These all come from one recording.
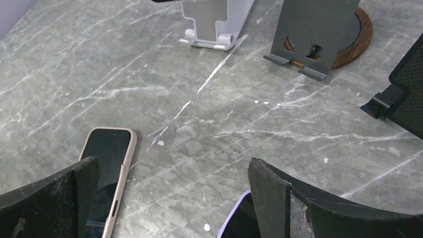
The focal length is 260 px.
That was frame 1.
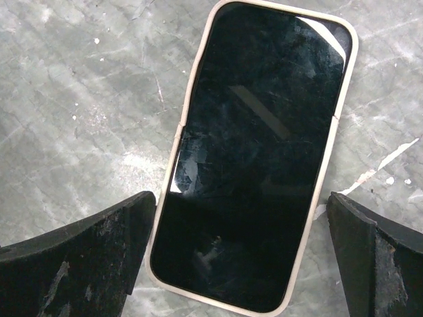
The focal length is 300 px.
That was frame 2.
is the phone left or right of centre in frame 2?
Right
